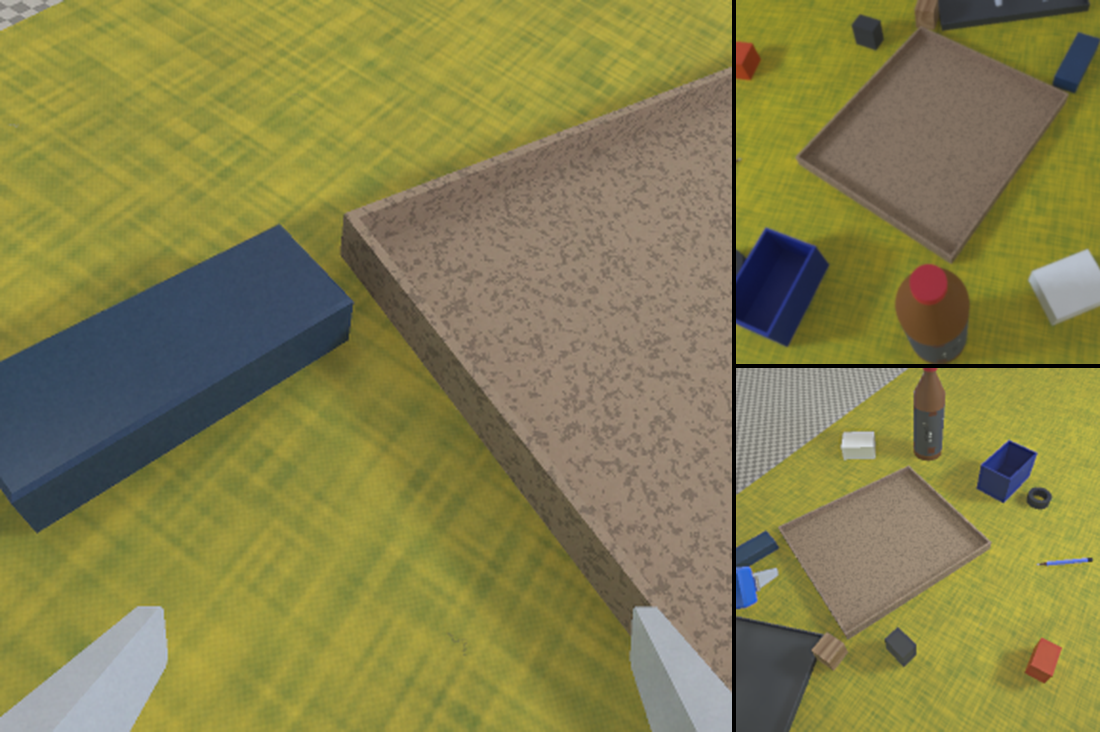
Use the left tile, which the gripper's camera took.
**Give me the in-plane correction for aiming the gripper at the block.
[A] 72mm to the left, 25mm up [B] 72mm to the left, 25mm down [C] 72mm to the right, 25mm up [D] 72mm to the right, 25mm down**
A

**Give me the in-plane correction for aiming the gripper at the tray.
[A] 104mm to the left, 11mm up [B] 104mm to the right, 11mm up**
B

**Tell me the along-axis distance from the gripper's tips to the block.
[A] 19mm [B] 171mm [C] 81mm [D] 39mm**
C

